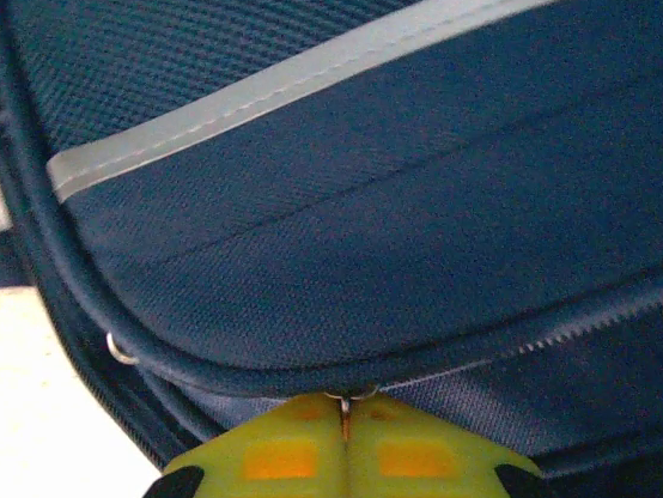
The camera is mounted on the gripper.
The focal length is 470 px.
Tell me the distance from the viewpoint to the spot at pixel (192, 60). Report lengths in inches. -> Looks like 4.0 inches.
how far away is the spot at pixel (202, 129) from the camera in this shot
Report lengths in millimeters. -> 99 millimeters from the camera.
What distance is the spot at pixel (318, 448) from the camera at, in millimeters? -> Estimated at 68 millimeters.
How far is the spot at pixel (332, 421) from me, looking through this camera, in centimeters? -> It's roughly 7.6 centimeters from the lens.
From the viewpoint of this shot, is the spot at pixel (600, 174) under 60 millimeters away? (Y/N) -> N
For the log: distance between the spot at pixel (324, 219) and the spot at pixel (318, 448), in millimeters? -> Roughly 42 millimeters.
